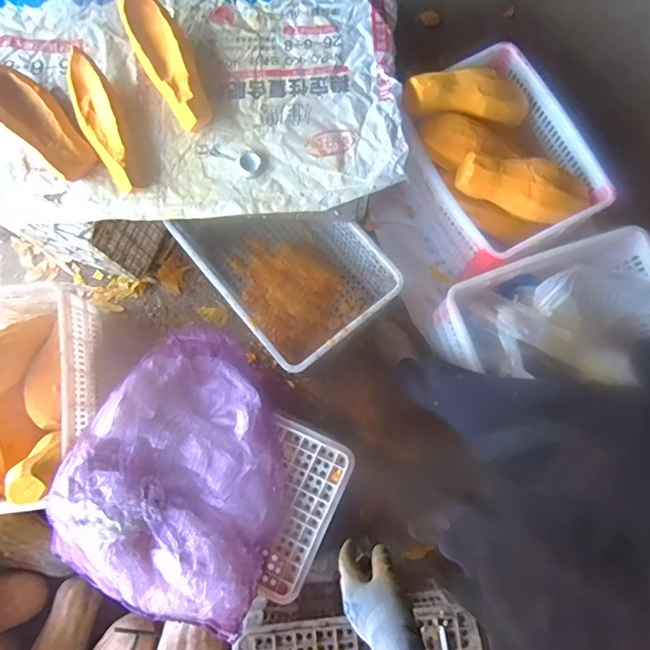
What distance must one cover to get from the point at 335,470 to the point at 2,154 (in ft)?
3.314

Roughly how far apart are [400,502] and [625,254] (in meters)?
0.849

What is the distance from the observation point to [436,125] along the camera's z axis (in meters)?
1.123

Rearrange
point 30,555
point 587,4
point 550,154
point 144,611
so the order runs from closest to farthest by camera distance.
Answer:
point 144,611 < point 30,555 < point 550,154 < point 587,4

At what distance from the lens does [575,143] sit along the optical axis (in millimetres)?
1167

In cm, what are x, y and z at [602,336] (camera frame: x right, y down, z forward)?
(63.8, 2.7, 106.0)

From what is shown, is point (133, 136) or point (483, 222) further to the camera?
point (483, 222)

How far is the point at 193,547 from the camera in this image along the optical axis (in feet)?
2.890

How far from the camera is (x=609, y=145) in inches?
61.63

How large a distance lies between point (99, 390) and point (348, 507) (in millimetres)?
711

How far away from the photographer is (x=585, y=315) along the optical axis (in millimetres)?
1075

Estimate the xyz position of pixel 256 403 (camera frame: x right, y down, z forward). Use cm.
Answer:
(-14.3, 16.4, 96.5)

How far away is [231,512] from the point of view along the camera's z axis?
3.079 ft

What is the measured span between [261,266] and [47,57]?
693mm

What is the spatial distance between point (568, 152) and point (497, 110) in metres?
0.223

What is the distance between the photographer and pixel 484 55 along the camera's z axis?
117.4cm

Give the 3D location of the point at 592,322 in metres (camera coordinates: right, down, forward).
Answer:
(0.623, -0.005, 1.072)

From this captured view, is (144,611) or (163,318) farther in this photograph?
(163,318)

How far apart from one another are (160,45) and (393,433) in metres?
1.112

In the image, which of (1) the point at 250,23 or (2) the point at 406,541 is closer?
(1) the point at 250,23

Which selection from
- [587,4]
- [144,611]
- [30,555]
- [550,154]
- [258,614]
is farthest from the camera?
[587,4]

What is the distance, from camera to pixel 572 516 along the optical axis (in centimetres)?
28.8

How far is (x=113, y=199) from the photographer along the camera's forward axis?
1020mm
